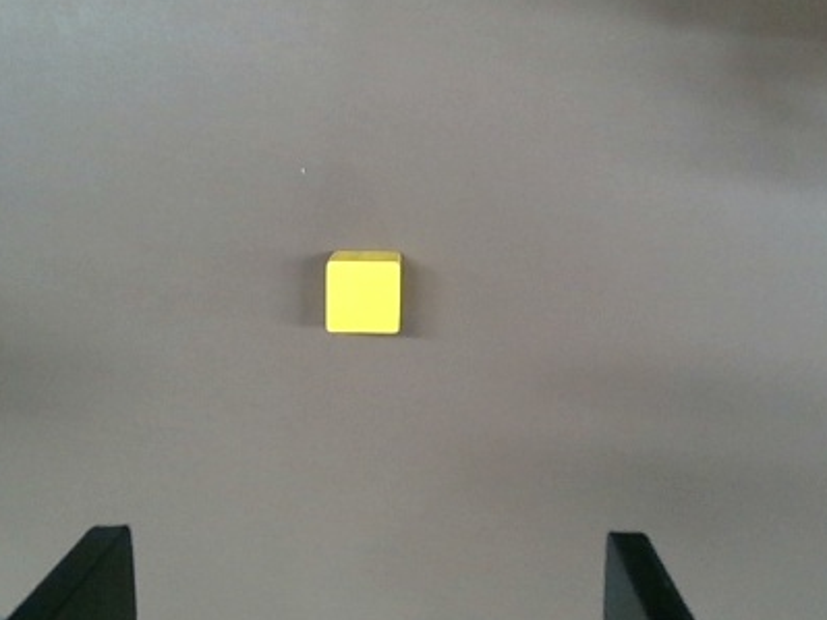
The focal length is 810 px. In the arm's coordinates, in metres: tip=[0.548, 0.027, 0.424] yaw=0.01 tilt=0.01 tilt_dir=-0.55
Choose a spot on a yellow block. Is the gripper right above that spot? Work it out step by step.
Yellow block: at (363, 276)
Spot straight below the gripper: (402, 280)
Offset right in the picture ~ -0.026 m
Offset up in the picture ~ 0.003 m
Picture right, in the arm's axes = (cos(yaw), sin(yaw)) = (cos(0.01), sin(0.01)) = (1.000, 0.010)
Picture up, in the arm's axes = (-sin(yaw), cos(yaw)) = (-0.010, 1.000)
Move = offset right * picture right + offset up * picture up = -0.026 * (1.000, 0.010) + 0.003 * (-0.010, 1.000) = (-0.026, 0.003) m
New position = tip + move = (0.548, 0.027) + (-0.026, 0.003) = (0.522, 0.030) m
Distance to move = sqrt((-0.026)**2 + 0.003**2) = 0.026 m
Lined up (within 0.02 m)? 0.026 >= 0.02, so no
